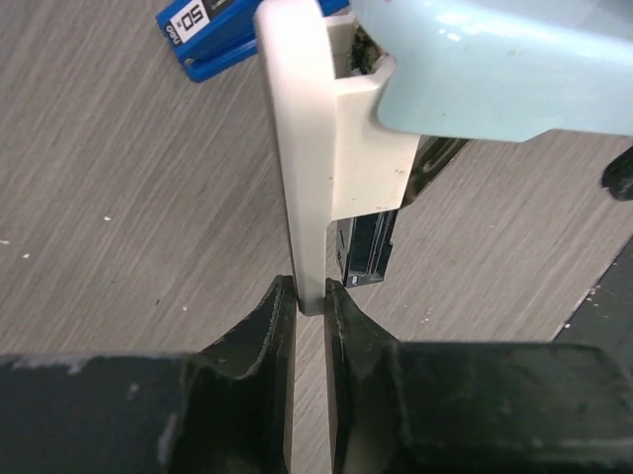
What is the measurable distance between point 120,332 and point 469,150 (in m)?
0.25

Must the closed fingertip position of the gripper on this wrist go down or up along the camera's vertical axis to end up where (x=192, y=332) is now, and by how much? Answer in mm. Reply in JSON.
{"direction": "down", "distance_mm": 42}

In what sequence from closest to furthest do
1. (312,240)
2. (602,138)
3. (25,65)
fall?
1. (312,240)
2. (25,65)
3. (602,138)

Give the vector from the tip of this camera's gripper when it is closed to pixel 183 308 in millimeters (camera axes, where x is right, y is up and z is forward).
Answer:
(-82, -26, 97)

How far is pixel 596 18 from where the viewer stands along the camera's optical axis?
63mm

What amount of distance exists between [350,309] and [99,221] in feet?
0.64

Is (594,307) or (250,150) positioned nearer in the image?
(250,150)

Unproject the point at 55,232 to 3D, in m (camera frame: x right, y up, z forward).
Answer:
(-0.161, 0.004, 0.237)

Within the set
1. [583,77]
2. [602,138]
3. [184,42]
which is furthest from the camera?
[602,138]

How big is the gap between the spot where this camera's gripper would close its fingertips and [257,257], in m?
0.10

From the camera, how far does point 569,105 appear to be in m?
0.07

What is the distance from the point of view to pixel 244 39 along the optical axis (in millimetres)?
217

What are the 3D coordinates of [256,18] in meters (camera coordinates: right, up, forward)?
(-0.010, 0.035, 0.060)

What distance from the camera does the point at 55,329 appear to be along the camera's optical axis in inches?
9.60

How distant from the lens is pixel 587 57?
6.2 cm

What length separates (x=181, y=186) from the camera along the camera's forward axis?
23.7 centimetres

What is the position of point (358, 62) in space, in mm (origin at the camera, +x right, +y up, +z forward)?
(8, 33, 73)

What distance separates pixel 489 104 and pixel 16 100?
0.880ft

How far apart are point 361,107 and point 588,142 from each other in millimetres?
247

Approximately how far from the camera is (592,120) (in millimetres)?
73

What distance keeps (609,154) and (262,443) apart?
0.28m

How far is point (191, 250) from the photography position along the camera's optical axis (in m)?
0.24

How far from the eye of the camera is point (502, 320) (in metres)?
0.26

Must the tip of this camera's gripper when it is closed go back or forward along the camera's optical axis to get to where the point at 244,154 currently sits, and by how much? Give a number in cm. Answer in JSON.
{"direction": "forward", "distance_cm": 8.7}

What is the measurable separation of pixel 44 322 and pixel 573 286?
0.34 meters

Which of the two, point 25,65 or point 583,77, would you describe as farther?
point 25,65

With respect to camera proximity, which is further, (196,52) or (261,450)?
(196,52)
